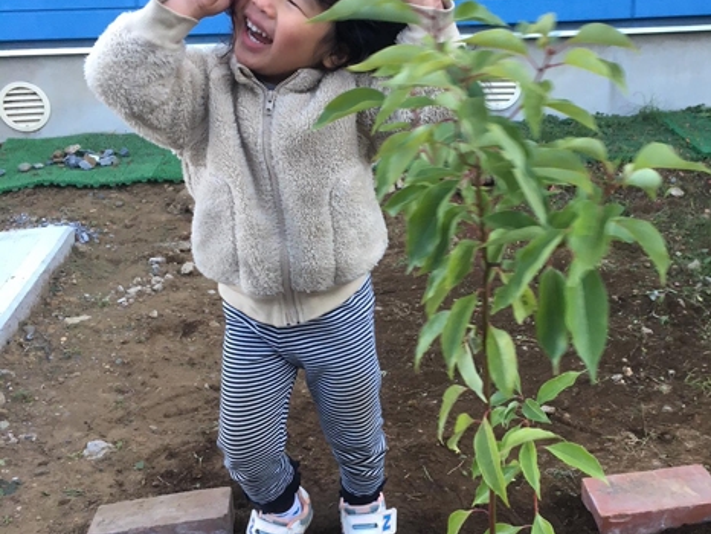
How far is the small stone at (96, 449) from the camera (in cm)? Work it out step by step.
Opposite edges: (82, 451), (113, 447)
Real size ~ 9.3 cm
Size in the image = sqrt((113 - 82)**2 + (451 - 447)**2) = 31 px
Focal length ~ 830 px
Depth = focal length * real size / size in the image = 830 * 9.3 / 31 = 249.0 cm
